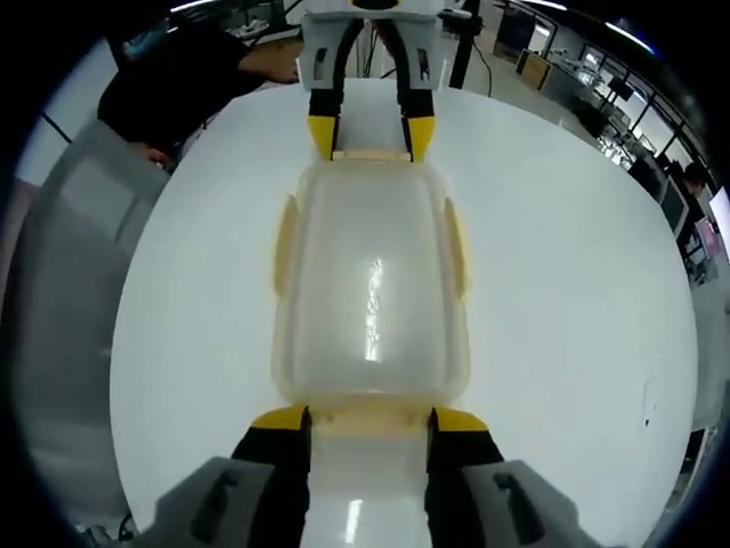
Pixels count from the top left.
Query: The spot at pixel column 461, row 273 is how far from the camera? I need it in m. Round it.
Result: 0.15
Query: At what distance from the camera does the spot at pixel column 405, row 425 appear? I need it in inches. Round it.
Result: 4
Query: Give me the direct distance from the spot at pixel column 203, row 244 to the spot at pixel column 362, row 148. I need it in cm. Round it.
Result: 16
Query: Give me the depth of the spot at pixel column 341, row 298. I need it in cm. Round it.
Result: 13
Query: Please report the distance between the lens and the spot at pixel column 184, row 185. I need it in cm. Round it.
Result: 19
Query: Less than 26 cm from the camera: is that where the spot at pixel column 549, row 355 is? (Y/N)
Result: Y
